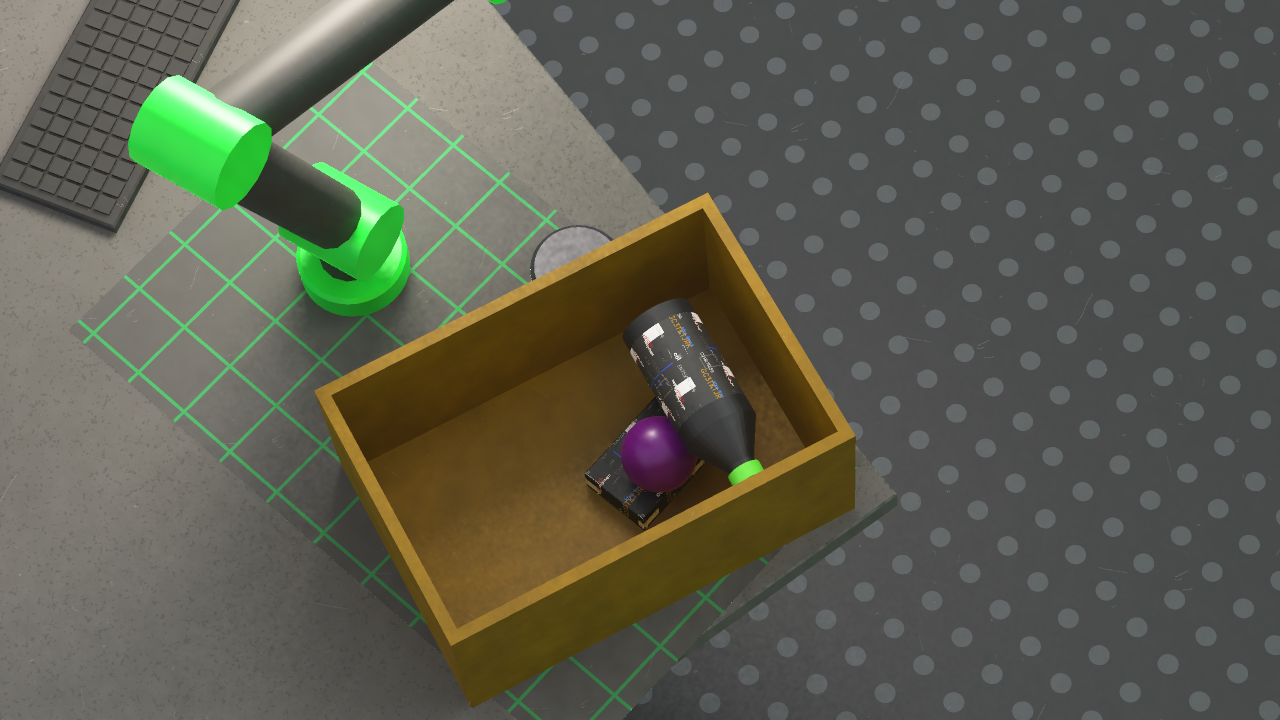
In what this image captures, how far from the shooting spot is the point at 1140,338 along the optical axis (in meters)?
3.914

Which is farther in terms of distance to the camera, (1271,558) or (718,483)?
(1271,558)

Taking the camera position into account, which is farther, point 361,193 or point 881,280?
point 881,280

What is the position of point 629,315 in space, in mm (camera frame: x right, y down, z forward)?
(-9, -40, 3037)

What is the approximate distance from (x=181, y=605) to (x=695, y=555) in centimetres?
46.5

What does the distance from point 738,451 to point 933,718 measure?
3.138 ft

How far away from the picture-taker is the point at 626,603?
290.0cm

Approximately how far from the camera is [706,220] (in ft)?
9.618

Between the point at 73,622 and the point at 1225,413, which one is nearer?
the point at 73,622

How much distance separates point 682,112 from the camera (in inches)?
159.94

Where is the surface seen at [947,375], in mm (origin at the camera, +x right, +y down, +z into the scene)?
(355, 18, 3909)

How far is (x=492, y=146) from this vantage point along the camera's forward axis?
10.324 ft

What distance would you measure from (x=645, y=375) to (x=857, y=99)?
1210mm

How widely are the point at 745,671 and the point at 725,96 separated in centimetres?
72.4

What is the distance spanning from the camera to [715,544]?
2.885 metres

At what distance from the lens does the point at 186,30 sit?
319.7 cm

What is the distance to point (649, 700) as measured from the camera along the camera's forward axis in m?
3.773
